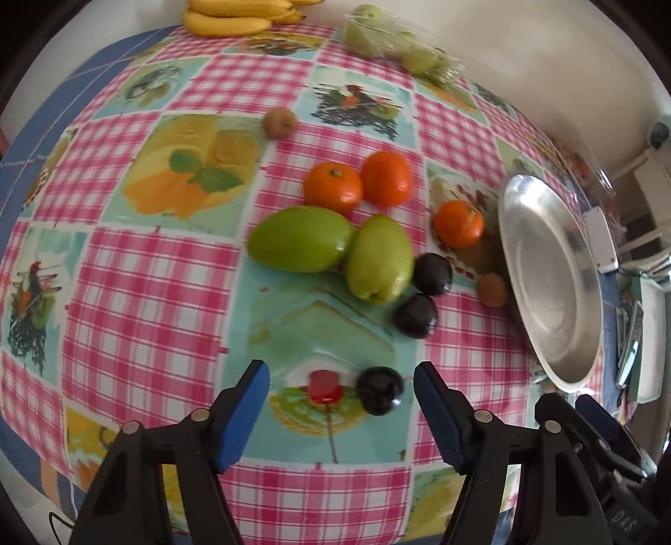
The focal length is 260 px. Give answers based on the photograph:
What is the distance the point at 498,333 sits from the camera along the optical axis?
0.582ft

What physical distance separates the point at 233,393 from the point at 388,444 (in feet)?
0.346

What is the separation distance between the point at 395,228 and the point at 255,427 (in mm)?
133

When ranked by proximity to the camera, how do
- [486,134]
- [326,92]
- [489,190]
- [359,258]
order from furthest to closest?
[486,134] → [489,190] → [326,92] → [359,258]

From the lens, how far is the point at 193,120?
0.153 metres

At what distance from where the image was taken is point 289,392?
0.130 meters

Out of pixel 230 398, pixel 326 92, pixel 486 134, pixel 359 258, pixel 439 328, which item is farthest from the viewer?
pixel 486 134

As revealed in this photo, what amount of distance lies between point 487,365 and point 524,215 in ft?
0.582

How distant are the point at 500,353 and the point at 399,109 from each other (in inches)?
10.00

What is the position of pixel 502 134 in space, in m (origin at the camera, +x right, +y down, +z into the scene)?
(0.234, -0.232, 0.262)

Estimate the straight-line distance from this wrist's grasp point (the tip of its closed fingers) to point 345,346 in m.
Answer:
0.015

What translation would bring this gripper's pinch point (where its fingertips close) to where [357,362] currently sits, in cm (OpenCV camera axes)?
(1.0, 0.4, 1.3)

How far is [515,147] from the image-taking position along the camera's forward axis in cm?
26.4

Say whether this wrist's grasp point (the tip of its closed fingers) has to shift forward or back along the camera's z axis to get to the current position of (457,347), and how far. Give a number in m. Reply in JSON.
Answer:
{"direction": "forward", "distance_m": 0.033}

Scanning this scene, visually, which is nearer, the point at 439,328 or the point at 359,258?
the point at 359,258

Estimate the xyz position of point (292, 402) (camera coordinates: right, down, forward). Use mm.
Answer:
(-26, 58, 129)

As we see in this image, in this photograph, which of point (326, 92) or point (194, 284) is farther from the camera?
point (326, 92)

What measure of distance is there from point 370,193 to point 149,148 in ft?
0.598

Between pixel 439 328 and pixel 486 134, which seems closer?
pixel 439 328

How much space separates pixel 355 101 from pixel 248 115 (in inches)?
4.12

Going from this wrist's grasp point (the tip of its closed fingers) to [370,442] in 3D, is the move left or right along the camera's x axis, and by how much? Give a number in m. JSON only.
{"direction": "right", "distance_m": 0.018}

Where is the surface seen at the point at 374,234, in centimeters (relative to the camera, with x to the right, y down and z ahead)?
(1.8, -3.1, 12.9)

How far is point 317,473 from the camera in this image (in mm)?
121

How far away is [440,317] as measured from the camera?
0.166 m

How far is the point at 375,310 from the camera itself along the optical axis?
0.154 meters

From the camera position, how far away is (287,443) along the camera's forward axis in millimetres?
122

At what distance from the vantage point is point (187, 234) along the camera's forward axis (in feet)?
0.445
